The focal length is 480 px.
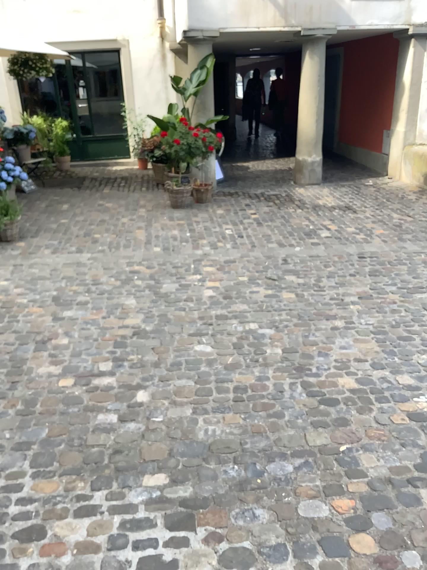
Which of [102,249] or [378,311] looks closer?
[378,311]

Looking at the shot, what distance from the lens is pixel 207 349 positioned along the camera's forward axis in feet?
9.77

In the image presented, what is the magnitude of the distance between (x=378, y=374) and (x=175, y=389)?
3.77 ft

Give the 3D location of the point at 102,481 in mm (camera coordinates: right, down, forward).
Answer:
(-451, 827, 1957)

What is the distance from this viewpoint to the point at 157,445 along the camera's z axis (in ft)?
7.09

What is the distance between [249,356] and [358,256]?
222cm

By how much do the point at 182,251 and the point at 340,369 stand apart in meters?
2.35

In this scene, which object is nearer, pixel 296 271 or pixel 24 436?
pixel 24 436

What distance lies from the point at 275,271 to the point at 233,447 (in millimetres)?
2285

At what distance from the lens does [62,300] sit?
3.62 m

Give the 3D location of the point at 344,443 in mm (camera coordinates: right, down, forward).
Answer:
(604, 750, 2184)

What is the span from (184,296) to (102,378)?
1222mm

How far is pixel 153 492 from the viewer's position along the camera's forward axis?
75.2 inches

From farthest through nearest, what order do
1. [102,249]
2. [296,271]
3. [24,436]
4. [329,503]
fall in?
1. [102,249]
2. [296,271]
3. [24,436]
4. [329,503]

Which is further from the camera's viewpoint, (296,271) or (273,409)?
(296,271)

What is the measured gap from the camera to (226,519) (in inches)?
70.3

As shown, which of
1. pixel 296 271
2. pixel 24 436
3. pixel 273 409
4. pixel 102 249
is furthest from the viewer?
pixel 102 249

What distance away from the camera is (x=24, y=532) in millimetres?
1708

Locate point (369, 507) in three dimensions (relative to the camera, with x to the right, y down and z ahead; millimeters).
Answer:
(605, 883, 1847)

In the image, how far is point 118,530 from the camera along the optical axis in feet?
5.70

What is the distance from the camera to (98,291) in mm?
3787

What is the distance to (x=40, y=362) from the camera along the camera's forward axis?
110 inches

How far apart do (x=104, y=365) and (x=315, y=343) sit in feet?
4.33
